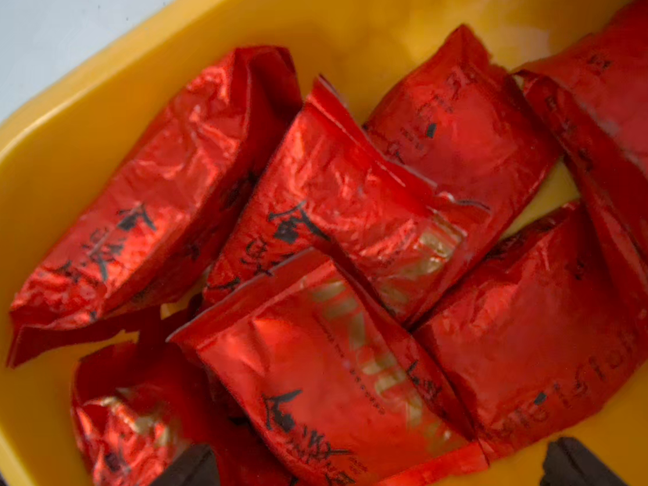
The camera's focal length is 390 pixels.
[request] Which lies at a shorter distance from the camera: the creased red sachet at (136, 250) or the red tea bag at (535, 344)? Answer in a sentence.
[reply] The nearer to the camera, of the creased red sachet at (136, 250) and the red tea bag at (535, 344), is the creased red sachet.
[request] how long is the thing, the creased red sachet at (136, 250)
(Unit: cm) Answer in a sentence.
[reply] Along its longest axis, the creased red sachet at (136, 250) measures 8.8 cm.
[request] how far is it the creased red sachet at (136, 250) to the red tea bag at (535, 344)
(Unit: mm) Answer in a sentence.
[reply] From the creased red sachet at (136, 250) to the red tea bag at (535, 344) it is 118 mm.
